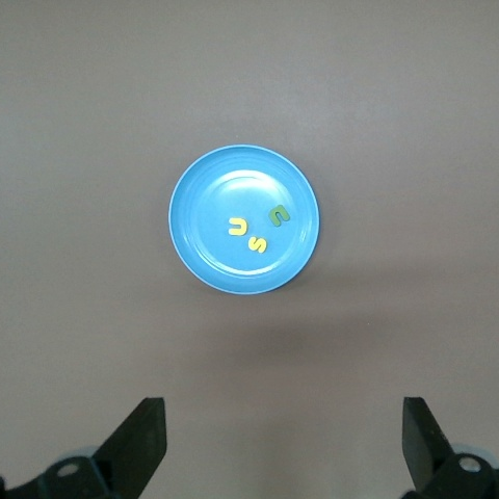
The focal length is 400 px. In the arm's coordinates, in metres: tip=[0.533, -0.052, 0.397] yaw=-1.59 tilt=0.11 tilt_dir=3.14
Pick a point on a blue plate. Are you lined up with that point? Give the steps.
Blue plate: pixel (243, 212)
Where the gripper would land: (302, 244)
Gap right in the picture ≈ -0.080 m
Gap up in the picture ≈ 0.043 m
Picture right, in the arm's axes = (cos(yaw), sin(yaw)) = (cos(-1.59), sin(-1.59)) = (-0.019, -1.000)
Picture up, in the arm's axes = (-sin(yaw), cos(yaw)) = (1.000, -0.019)
Move = gap right × picture right + gap up × picture up = -0.080 × (-0.019, -1.000) + 0.043 × (1.000, -0.019) = (0.045, 0.079) m
Target = tip + move = (0.533, -0.052) + (0.045, 0.079) = (0.578, 0.027) m
Distance to move = √(0.045² + 0.079²) = 0.091 m
Lined up (within 0.02 m)? 0.091 ≥ 0.02, so no
